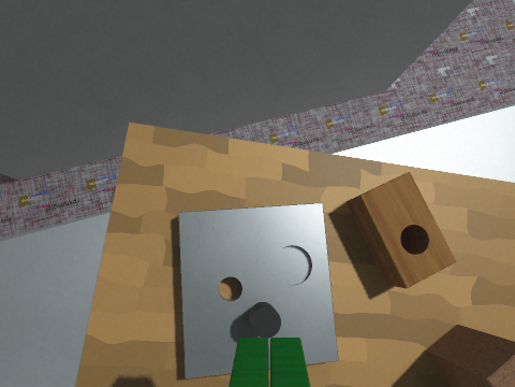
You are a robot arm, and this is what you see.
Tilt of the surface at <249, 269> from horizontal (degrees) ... 0
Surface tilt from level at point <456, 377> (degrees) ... 90
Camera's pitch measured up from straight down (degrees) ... 10
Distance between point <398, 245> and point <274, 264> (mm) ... 79
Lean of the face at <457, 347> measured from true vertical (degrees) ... 0
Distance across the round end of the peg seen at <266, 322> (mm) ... 17
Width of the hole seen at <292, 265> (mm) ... 25
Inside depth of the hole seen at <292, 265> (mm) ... 4
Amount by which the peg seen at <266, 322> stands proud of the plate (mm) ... 23
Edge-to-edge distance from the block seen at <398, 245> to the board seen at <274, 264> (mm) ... 20
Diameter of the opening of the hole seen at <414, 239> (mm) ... 19
